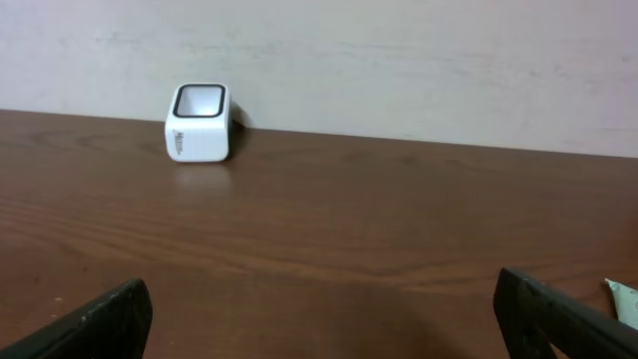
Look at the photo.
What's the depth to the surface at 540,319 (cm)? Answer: Approx. 7.5 cm.
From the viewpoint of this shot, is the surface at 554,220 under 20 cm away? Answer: No.
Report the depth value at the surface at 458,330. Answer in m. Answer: Approx. 0.280 m.
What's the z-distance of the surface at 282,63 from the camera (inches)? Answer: Approx. 21.7 in.
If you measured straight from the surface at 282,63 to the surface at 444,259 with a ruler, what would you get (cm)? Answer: Approx. 38.5 cm.
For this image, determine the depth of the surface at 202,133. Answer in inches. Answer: Approx. 18.1 in.
